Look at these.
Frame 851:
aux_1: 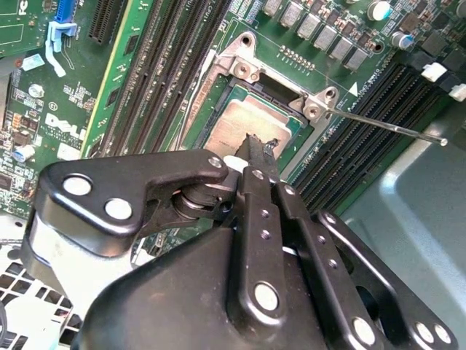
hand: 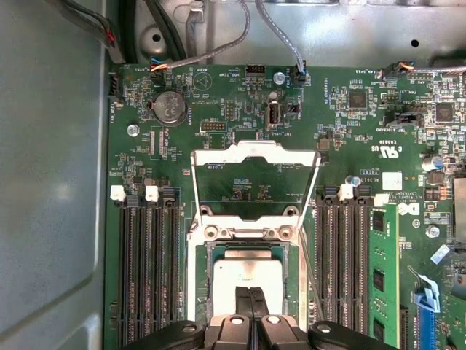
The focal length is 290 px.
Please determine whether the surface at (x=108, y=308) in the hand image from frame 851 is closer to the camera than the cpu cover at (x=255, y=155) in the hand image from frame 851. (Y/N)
N
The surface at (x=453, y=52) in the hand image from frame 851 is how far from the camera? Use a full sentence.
Along the camera's viewing axis, the surface at (x=453, y=52) in the hand image from frame 851 is 0.206 m out.
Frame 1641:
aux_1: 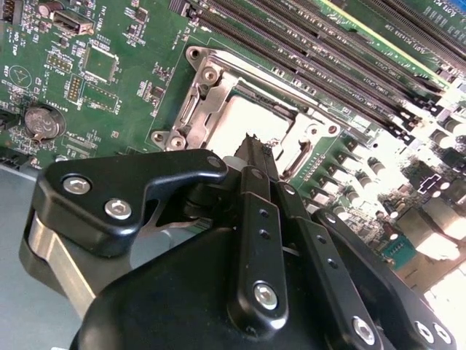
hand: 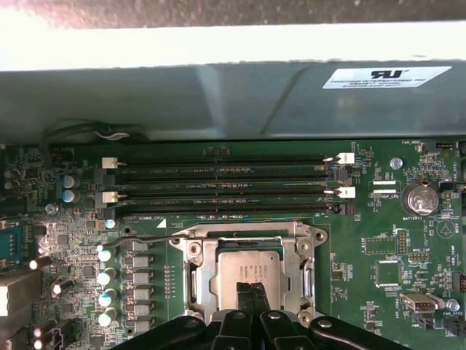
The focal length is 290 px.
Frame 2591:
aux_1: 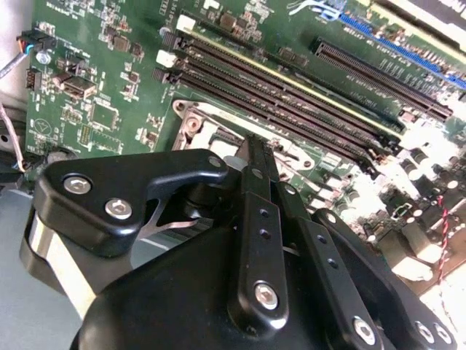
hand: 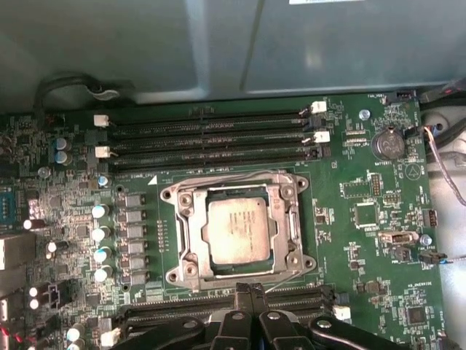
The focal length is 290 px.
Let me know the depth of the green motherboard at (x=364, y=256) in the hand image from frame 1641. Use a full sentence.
The green motherboard at (x=364, y=256) in the hand image from frame 1641 has a depth from the camera of 0.189 m.
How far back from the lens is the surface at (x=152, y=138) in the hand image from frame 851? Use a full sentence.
The distance between the camera and the surface at (x=152, y=138) in the hand image from frame 851 comes out to 0.186 m.
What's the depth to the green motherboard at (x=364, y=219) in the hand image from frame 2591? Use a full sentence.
The distance between the camera and the green motherboard at (x=364, y=219) in the hand image from frame 2591 comes out to 0.205 m.
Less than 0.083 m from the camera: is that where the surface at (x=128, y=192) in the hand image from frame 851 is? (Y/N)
N
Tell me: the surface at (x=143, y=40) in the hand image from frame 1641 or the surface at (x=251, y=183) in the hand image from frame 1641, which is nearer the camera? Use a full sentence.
Checking the surface at (x=143, y=40) in the hand image from frame 1641 against the surface at (x=251, y=183) in the hand image from frame 1641, the one with less depth is the surface at (x=143, y=40) in the hand image from frame 1641.
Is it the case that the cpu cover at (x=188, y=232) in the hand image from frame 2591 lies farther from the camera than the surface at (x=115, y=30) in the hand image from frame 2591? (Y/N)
Y
